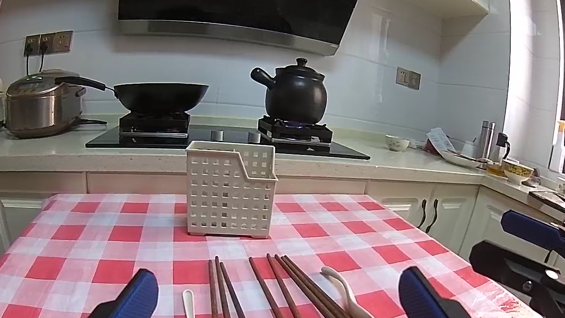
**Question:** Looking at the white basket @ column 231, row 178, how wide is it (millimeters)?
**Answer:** The white basket @ column 231, row 178: about 141 mm.

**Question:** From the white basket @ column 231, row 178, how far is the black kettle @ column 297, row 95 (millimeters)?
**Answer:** Approximately 540 mm.

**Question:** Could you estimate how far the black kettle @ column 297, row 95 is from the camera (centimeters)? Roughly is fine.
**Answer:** Maybe 89 cm.

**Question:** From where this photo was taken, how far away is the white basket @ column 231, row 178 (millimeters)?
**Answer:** About 453 mm from the camera.

